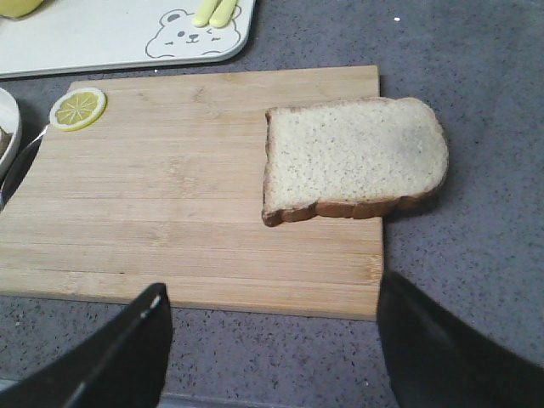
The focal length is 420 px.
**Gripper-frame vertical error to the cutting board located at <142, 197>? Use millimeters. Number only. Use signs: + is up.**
-56

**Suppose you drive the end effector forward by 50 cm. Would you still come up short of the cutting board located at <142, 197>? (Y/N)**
N.

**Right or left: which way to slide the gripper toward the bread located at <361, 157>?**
right

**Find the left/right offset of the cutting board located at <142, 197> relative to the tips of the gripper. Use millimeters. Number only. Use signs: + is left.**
+112

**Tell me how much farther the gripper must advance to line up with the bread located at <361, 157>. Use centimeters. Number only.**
21.0

